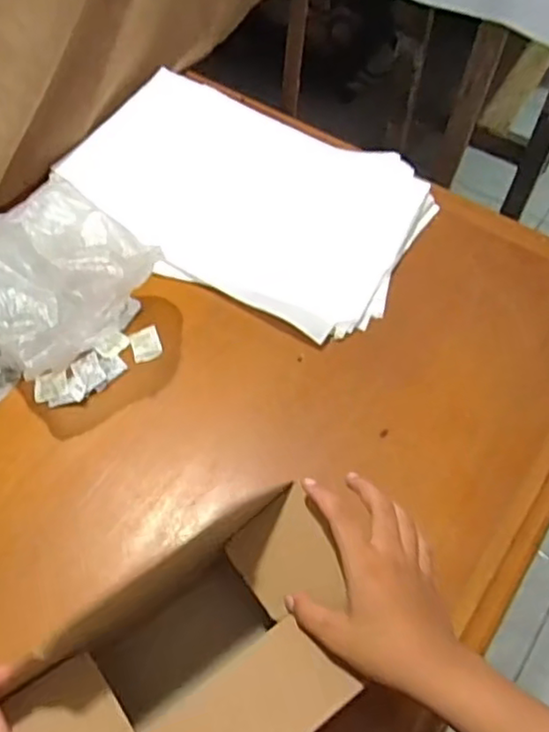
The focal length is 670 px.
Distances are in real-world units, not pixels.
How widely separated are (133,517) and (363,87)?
1.434 m

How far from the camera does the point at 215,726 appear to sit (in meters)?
0.458

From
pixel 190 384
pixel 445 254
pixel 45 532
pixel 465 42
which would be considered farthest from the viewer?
pixel 465 42

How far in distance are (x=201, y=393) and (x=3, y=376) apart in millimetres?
194

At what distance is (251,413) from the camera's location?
63.5cm

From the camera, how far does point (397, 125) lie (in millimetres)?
1594

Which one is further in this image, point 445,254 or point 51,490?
point 445,254

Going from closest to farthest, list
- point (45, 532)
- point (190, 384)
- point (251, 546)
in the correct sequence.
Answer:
point (251, 546), point (45, 532), point (190, 384)

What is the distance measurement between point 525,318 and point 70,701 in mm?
545

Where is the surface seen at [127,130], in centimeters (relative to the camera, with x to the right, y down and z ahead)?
(-17.8, -28.4, 79.4)

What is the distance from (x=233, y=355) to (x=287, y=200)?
213 millimetres

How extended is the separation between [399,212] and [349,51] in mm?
1092

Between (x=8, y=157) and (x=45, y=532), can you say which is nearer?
(x=45, y=532)

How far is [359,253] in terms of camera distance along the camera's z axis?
2.368ft

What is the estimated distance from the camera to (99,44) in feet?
2.395

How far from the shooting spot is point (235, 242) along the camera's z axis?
733 mm

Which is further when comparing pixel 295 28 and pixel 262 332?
pixel 295 28

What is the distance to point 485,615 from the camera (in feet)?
1.820

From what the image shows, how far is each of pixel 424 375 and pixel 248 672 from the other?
1.098 feet

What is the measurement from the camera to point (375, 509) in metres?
0.467

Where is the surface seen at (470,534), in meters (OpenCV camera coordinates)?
(0.170, 0.147, 0.590)

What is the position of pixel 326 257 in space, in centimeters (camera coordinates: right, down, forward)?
(5.5, -11.6, 72.2)

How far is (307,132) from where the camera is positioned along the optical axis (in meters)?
0.799
